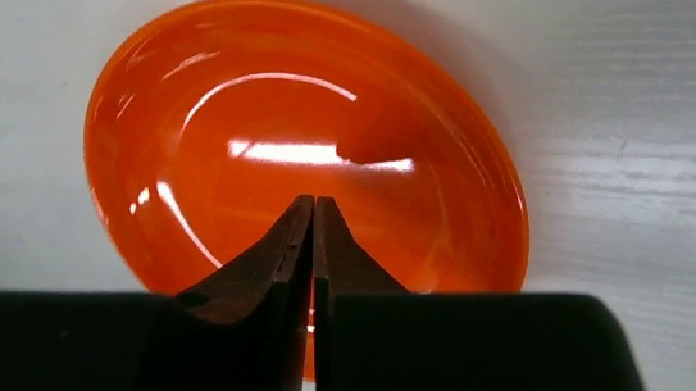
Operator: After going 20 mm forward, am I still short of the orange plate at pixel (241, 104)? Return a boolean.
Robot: True
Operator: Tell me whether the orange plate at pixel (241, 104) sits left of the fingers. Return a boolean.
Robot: True
